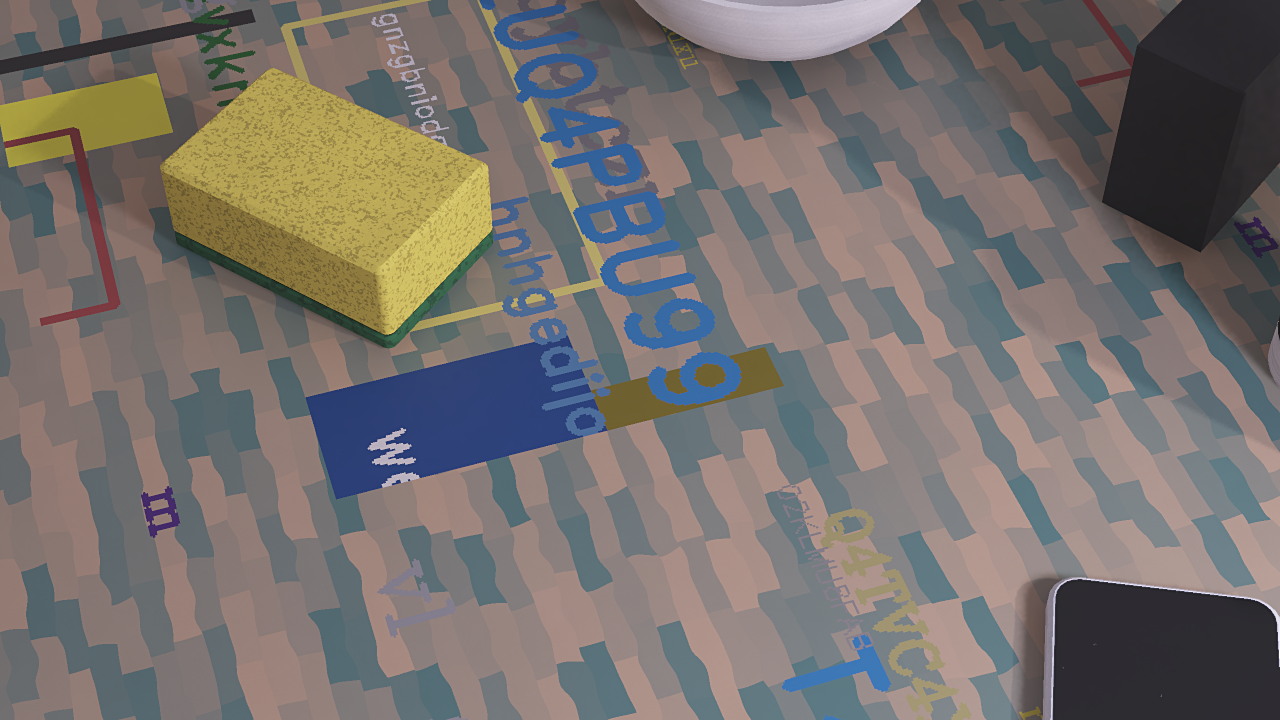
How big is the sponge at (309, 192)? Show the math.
True span ≈ 10.4 cm
Edges: (194, 135), (466, 271)
Span in pixels = √((466 − 194)² + (271 − 135)²) = 304 px
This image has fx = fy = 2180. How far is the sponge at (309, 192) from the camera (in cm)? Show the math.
Depth = focal length × true span ÷ span in pixels = 2180 × 10.4 ÷ 304 = 74.6 cm
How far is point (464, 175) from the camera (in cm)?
73.6
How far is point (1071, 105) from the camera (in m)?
0.82
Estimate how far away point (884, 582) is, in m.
0.67
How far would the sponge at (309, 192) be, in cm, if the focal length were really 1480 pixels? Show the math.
Depth = focal length × true span ÷ span in pixels = 1480 × 10.4 ÷ 304 = 50.6 cm
